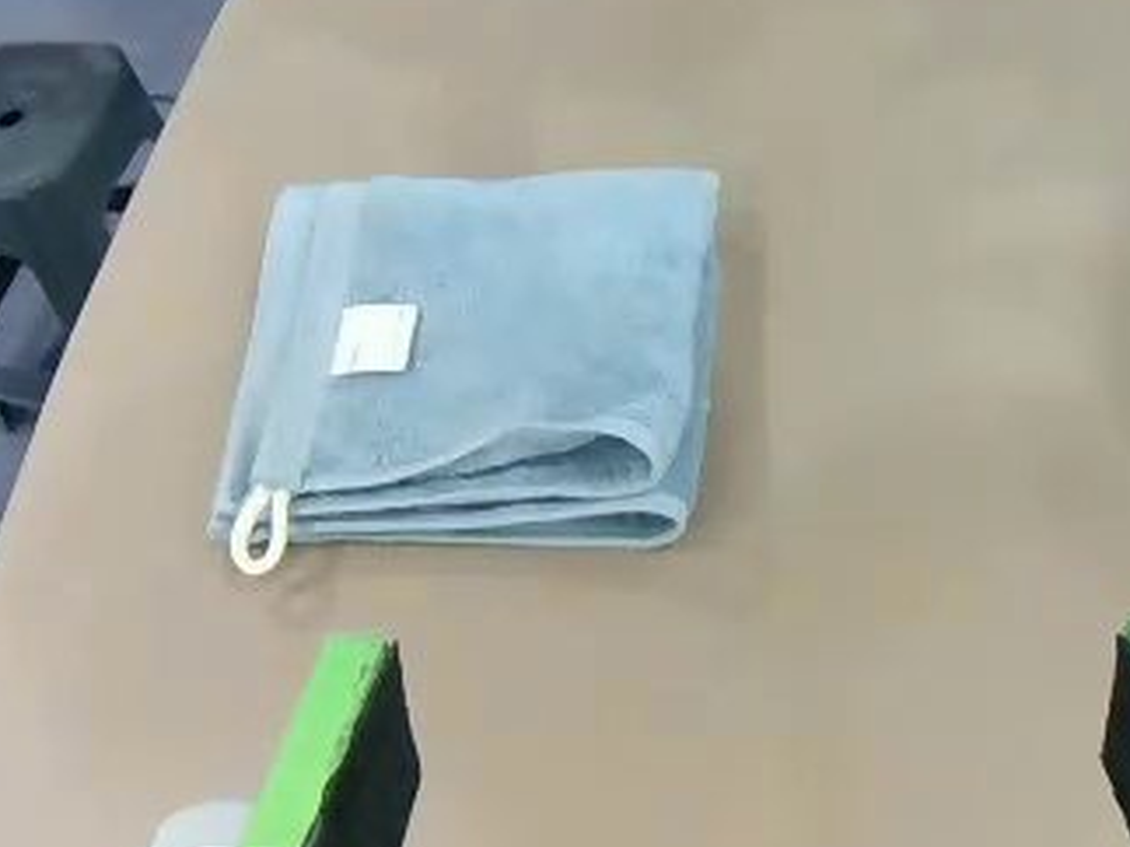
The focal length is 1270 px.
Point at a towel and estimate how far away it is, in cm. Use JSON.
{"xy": [540, 418], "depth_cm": 46.8}
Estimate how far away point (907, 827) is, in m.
0.378
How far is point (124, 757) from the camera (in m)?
0.380
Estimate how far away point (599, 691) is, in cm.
40.7
